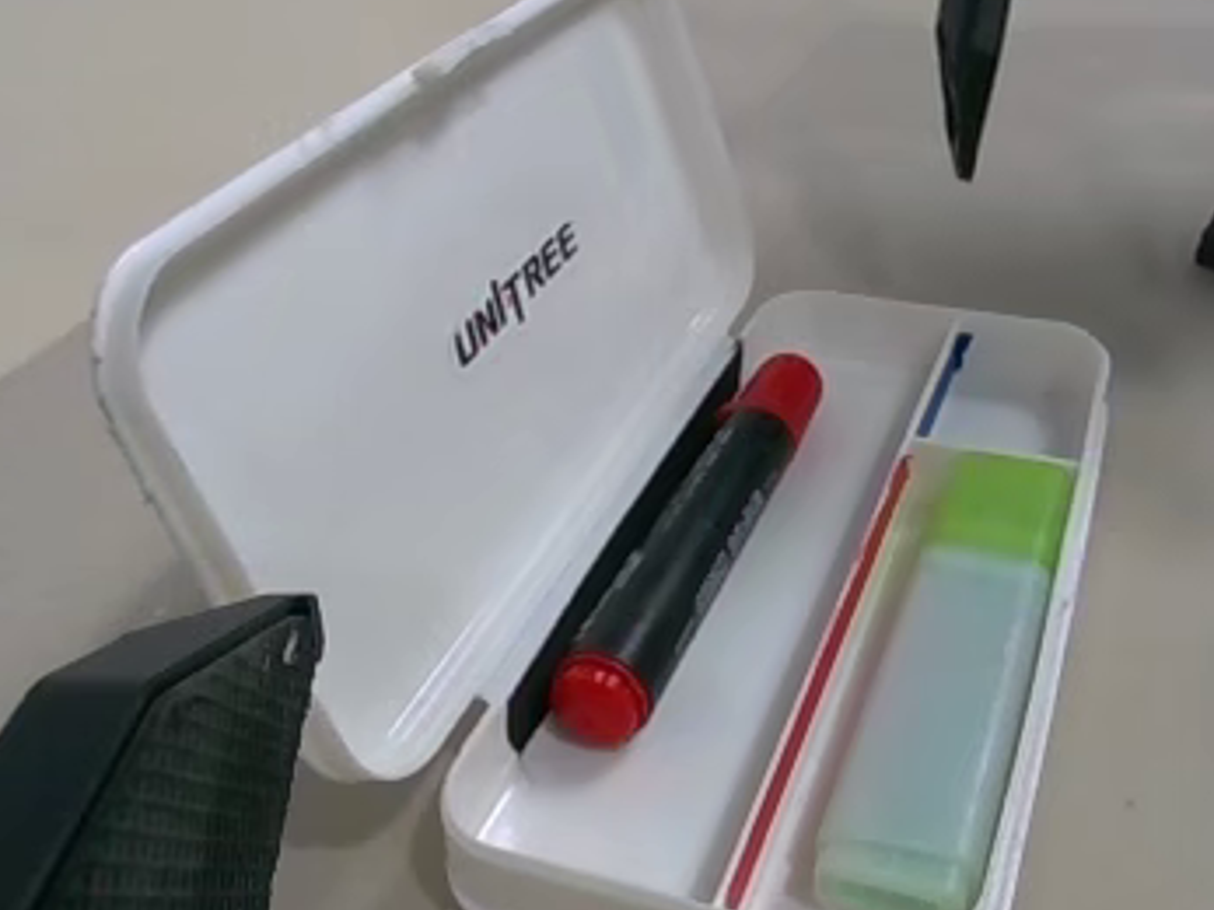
Please tell me the depth of the green highlighter at (911, 820) as seen from the camera. (in centimeters) 20.7
Estimate the red cap at (600, 701)'s real width, not how big it looks in the image. (in centimeters) 1.6
how far is it the red marker at (638, 631) to the red cap at (600, 701)
(in centimeters) 1.4
